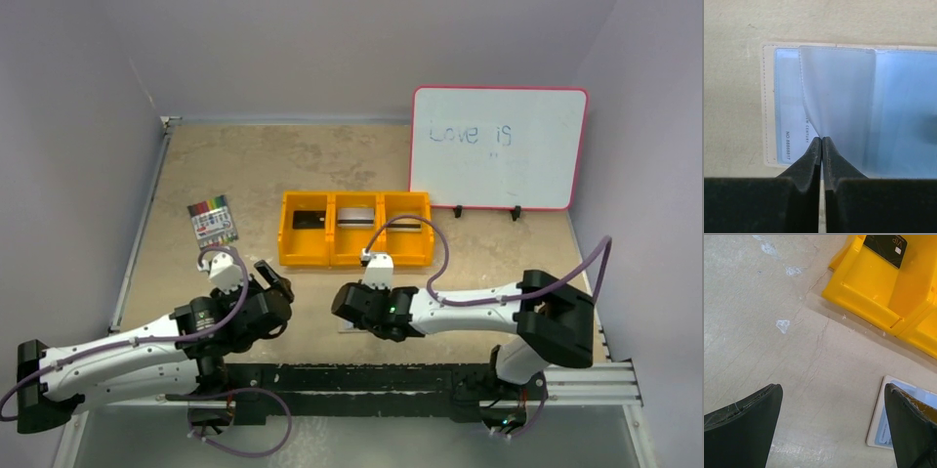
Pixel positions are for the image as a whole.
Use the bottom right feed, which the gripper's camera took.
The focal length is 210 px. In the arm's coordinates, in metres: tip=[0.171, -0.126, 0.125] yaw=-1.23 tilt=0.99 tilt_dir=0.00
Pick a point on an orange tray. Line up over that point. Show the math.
Orange tray: pixel (863, 300)
Where the gripper would land: (791, 380)
Error right in the picture ≈ 0.071 m
Error up in the picture ≈ 0.095 m
Picture right, in the arm's axes = (cos(yaw), sin(yaw)) = (cos(-1.23), sin(-1.23)) = (0.334, -0.942)
Picture up, in the arm's axes = (-sin(yaw), cos(yaw)) = (0.942, 0.334)
Move = error right × picture right + error up × picture up = 0.071 × (0.334, -0.942) + 0.095 × (0.942, 0.334) = (0.113, -0.035) m
Goal = tip + move = (0.171, -0.126) + (0.113, -0.035) = (0.284, -0.161) m
Distance to move = √(0.113² + (-0.035)²) = 0.118 m
Already lined up (within 0.02 m)? 0.118 ≥ 0.02, so no
